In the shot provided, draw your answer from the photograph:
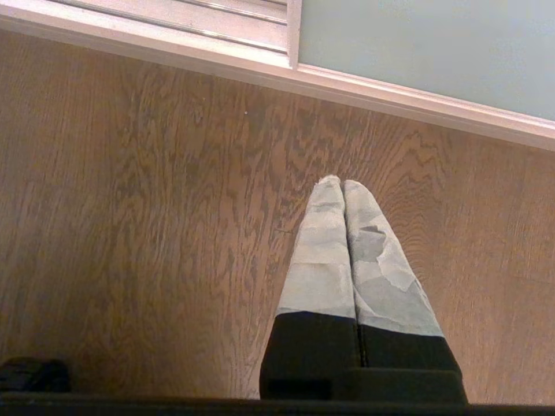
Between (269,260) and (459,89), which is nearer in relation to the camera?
(459,89)

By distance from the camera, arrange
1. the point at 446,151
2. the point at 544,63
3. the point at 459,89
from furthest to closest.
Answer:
the point at 446,151 → the point at 459,89 → the point at 544,63

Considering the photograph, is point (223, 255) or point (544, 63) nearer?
point (544, 63)

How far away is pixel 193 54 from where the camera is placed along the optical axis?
1.828ft

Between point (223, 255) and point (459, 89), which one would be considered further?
point (223, 255)

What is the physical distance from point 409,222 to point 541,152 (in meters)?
0.274

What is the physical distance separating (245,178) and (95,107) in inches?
10.64

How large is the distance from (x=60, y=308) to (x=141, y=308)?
129 millimetres

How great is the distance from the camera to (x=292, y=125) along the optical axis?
0.624 metres

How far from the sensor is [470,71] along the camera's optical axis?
0.428m

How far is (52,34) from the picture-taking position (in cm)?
61.2

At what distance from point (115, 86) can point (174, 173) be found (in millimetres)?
172

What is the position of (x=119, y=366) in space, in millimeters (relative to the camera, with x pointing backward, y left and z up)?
(-625, 257, -261)

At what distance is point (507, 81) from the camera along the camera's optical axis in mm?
429

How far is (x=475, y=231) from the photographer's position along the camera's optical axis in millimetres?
628

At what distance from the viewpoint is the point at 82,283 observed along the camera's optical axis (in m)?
0.627

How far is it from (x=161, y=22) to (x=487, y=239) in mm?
634

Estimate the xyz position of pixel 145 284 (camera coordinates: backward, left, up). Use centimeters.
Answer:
(-62.6, 21.5, -12.6)

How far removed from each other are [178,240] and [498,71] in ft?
1.695

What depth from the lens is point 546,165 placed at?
0.624m

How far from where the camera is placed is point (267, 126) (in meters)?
0.625

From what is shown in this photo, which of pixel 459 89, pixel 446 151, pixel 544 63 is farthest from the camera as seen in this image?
pixel 446 151

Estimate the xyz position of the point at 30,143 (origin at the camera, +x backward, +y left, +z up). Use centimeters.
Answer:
(-63.0, 39.9, 10.5)
